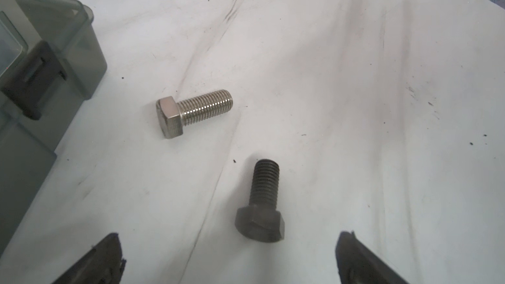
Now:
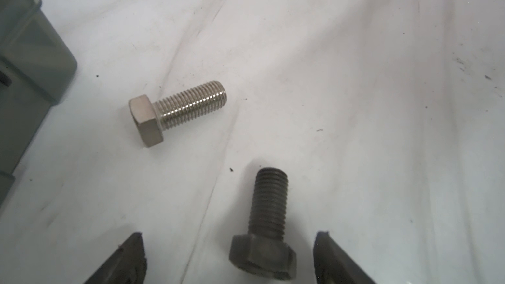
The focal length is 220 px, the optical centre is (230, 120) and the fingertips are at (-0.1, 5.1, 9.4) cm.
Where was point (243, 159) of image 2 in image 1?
[244, 153]
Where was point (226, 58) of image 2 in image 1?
[231, 72]
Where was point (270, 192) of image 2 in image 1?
[266, 176]
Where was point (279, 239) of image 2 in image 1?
[273, 209]
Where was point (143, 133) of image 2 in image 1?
[168, 126]
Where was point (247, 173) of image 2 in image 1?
[247, 164]
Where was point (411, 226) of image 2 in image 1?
[368, 210]
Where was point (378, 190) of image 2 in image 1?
[346, 183]
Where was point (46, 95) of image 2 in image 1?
[84, 91]
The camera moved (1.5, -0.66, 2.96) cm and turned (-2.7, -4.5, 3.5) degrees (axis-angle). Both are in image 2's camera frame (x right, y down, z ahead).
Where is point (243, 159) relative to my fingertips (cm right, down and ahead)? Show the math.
In image 1: (244, 153)
Lens distortion: small
With the camera's turn undone = (244, 153) rotated by (2.7, 4.5, -3.5) degrees = (263, 141)
Disparity in x = 263 - 243 = 20 px
Pixels from centre = 263 - 230 = 33 px
Depth = (focal length * move right - pixels from centre * move ahead) / disparity = (220 * 1.5 - 33 * 2.96) / 20 = (330 - 97.68) / 20 = 232.32 / 20 = 11.6 cm
Right of the camera ≈ 0.7 cm
Down from the camera ≈ 1.9 cm
Offset = (right, down, depth) - fingertips = (0.7, 1.9, 11.6) - (-0.1, 5.1, 9.4) = (0.8, -3.2, 2.2) cm
Would the fingertips close on that exact spot? no
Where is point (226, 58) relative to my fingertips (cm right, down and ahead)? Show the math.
In image 1: (231, 72)
Lens distortion: small
With the camera's turn undone = (231, 72) rotated by (2.7, 4.5, -3.5) degrees = (245, 60)
Disparity in x = 245 - 226 = 19 px
Pixels from centre = 245 - 230 = 15 px
Depth = (focal length * move right - pixels from centre * move ahead) / disparity = (220 * 1.5 - 15 * 2.96) / 19 = (330 - 44.4) / 19 = 285.6 / 19 = 15.0 cm
Right of the camera ≈ -0.3 cm
Down from the camera ≈ -4.0 cm
Offset = (right, down, depth) - fingertips = (-0.3, -4.0, 15.0) - (-0.1, 5.1, 9.4) = (-0.2, -9.1, 5.6) cm
Would the fingertips close on that exact spot? no
